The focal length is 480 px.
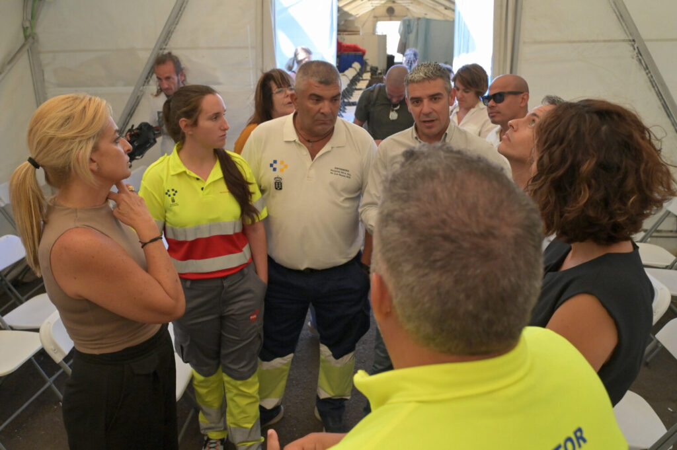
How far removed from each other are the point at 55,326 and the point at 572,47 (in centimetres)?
457

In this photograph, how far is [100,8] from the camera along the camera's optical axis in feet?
15.2

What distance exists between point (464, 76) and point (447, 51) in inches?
425

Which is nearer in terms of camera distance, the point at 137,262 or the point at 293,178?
the point at 137,262

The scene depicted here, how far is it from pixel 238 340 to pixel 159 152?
3156mm

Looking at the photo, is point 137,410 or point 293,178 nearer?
point 137,410

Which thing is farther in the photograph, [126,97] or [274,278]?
[126,97]

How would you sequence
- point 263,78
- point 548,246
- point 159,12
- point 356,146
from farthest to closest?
point 159,12 > point 263,78 > point 356,146 > point 548,246

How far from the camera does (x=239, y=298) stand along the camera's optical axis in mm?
2219

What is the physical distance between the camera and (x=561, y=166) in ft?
3.95

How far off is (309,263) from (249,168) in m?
0.54

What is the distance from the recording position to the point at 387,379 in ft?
2.20

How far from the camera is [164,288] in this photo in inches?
60.3

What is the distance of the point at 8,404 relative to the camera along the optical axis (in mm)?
2902

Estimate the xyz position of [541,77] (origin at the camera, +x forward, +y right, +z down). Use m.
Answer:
(4.45, 1.87, -1.36)

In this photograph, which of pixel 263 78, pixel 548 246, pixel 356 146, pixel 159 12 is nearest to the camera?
pixel 548 246

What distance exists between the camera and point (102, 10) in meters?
4.63

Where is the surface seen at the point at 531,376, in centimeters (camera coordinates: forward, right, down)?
(68, 27, 22)

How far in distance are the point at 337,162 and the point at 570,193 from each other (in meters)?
1.30

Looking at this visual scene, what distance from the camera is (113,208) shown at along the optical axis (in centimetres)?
165

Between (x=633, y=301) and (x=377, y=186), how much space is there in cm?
131

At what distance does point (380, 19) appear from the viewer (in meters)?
27.8

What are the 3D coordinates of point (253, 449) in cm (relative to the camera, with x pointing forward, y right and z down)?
(238, -42, 111)
